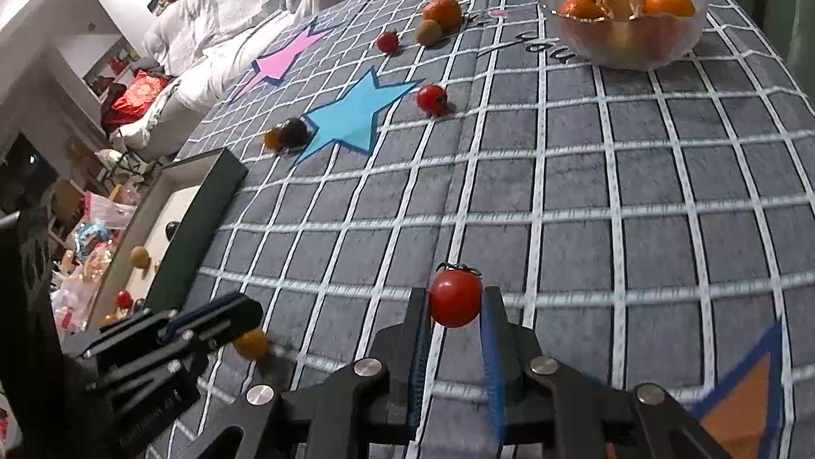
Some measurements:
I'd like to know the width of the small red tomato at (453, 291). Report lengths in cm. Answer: 1.7
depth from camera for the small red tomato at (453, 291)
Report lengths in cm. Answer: 11.3
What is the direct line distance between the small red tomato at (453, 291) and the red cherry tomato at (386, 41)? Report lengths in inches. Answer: 12.0
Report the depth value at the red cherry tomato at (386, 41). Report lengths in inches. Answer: 13.0
